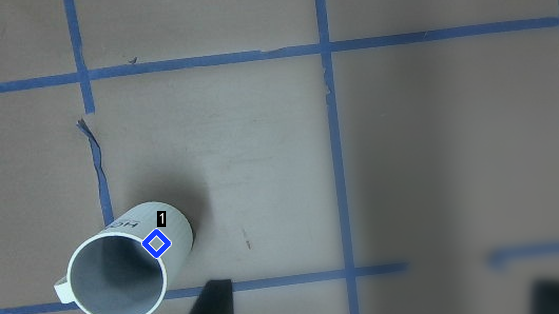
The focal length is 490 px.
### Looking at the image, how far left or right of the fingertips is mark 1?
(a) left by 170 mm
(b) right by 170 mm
a

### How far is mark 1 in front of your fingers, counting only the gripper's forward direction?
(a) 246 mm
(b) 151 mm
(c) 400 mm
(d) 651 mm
a

